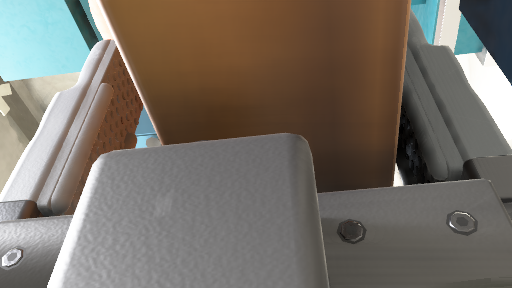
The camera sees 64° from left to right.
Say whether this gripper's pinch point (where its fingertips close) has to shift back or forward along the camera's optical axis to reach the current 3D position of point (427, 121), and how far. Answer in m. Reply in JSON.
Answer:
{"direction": "back", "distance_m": 0.056}

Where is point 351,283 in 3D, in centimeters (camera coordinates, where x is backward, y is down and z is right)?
(-6.3, 2.1, 1.5)

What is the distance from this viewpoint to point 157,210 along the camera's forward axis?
0.050 m

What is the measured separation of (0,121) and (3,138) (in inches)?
9.59

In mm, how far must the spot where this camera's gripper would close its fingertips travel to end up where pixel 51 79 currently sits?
6983

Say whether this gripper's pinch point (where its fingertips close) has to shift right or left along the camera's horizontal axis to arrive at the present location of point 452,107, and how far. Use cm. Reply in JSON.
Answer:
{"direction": "right", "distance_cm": 4.9}

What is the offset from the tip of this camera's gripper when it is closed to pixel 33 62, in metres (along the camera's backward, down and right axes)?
(-1.866, -0.366, -1.089)

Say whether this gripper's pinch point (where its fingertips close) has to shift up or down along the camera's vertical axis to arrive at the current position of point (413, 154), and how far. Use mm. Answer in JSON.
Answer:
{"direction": "down", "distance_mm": 37}

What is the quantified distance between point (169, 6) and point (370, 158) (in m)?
0.051

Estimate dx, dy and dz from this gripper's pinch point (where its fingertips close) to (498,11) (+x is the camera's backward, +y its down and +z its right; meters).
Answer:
(-0.499, -0.177, 0.387)

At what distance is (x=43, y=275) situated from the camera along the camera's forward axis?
72 mm

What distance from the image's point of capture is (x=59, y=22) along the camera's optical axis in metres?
1.865

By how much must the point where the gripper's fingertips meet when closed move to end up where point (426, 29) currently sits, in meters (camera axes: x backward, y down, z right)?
(-1.676, -0.475, 0.760)

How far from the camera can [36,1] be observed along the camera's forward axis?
5.900ft

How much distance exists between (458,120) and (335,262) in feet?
0.170

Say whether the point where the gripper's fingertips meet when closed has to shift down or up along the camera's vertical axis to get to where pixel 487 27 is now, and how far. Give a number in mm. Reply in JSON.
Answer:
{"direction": "up", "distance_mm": 164}

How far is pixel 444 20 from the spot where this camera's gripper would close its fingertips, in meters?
0.973

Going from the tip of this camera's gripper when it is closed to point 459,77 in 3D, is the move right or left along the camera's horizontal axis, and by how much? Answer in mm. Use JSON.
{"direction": "right", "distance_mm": 55}

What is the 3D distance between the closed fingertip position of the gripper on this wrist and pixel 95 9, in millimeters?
1684

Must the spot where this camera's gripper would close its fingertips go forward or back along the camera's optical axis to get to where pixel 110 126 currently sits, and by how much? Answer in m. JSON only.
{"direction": "back", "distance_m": 0.021}
